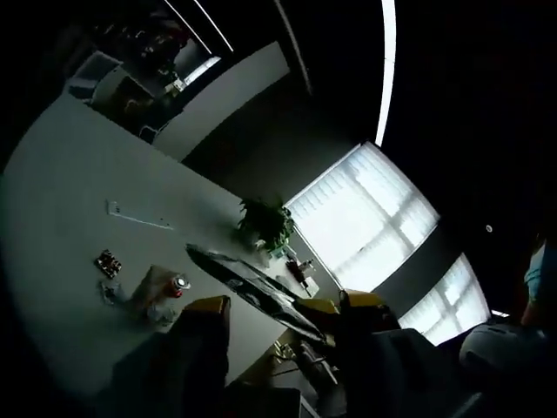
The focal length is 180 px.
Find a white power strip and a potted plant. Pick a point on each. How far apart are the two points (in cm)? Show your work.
White power strip: at (134, 218), depth ≈ 46.3 cm
Potted plant: at (270, 222), depth ≈ 111.5 cm
Gap in the image plane ≈ 42.0 cm
Depth gap = 111.5 - 46.3 = 65.2 cm
Total distance = √(gap in the image plane² + depth gap²) = √(42.0² + 65.2²) = 77.6 cm
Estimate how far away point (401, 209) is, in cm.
222.1
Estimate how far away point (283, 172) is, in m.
2.861
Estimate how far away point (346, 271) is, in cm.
229.4
